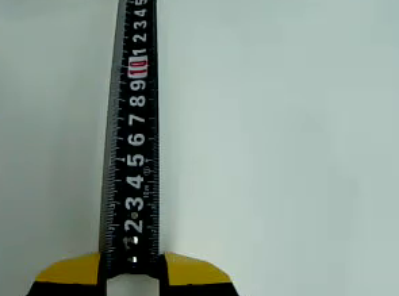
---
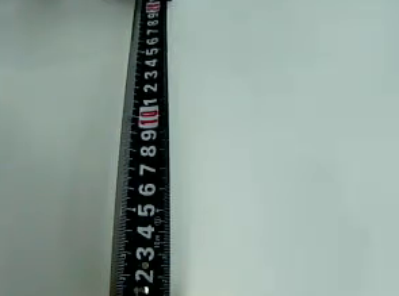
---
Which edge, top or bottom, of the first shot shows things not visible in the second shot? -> bottom
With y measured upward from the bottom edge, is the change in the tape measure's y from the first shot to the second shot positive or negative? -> negative
